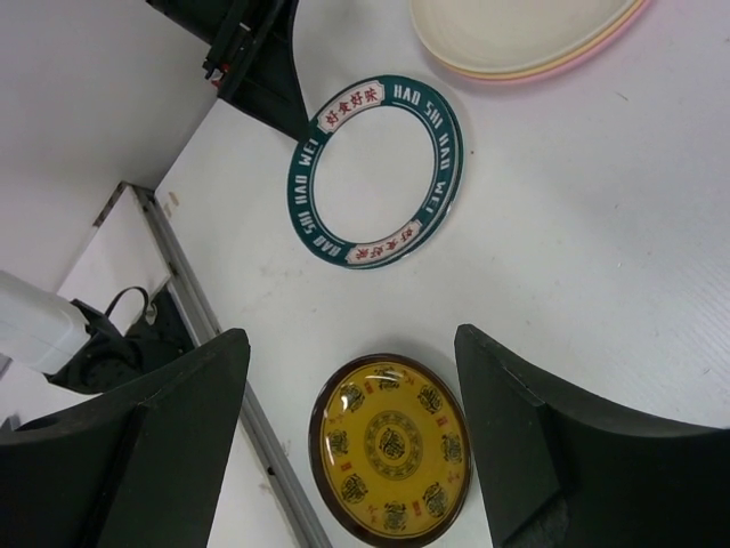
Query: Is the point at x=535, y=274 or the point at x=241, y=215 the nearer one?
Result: The point at x=535, y=274
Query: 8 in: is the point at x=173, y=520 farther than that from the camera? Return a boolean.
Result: False
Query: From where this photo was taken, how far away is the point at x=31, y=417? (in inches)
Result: Around 29.0 in
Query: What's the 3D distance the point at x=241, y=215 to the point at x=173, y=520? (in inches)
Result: Around 18.2 in
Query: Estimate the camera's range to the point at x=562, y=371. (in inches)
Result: Around 12.5 in
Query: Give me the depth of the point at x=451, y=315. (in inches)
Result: Around 14.5 in
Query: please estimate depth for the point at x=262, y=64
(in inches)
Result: Around 13.7 in
